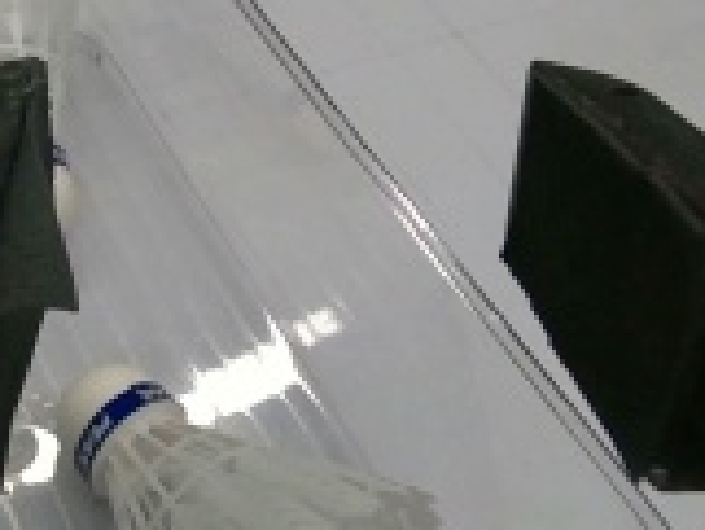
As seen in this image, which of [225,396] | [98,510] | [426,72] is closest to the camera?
[98,510]

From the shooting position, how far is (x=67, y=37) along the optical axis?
24.9 cm

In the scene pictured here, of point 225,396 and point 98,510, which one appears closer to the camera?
point 98,510

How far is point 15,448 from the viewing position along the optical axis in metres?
0.215

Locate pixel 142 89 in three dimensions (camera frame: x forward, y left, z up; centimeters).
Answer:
(29.4, 6.8, 5.6)

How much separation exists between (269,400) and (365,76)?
132 millimetres

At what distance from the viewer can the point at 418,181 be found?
30.2cm

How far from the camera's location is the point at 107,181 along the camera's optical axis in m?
0.268

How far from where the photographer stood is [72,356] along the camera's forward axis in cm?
23.2

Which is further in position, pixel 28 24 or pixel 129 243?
pixel 129 243

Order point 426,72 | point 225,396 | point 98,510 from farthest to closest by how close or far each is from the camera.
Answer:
point 426,72 → point 225,396 → point 98,510

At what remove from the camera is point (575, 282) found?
10.2 cm

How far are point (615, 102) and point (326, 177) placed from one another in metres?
0.115

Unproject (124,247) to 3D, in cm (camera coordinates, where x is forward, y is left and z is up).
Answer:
(25.6, 6.3, 0.5)

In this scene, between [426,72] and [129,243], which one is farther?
[426,72]

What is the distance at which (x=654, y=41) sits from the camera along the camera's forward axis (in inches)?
14.89

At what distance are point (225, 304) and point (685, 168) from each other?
178 mm

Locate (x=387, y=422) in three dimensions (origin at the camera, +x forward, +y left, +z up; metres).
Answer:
(0.247, -0.008, -0.040)

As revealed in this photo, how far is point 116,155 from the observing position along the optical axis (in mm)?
274

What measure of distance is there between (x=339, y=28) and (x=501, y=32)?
0.064m

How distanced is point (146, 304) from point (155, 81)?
87 mm

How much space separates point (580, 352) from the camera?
102 millimetres
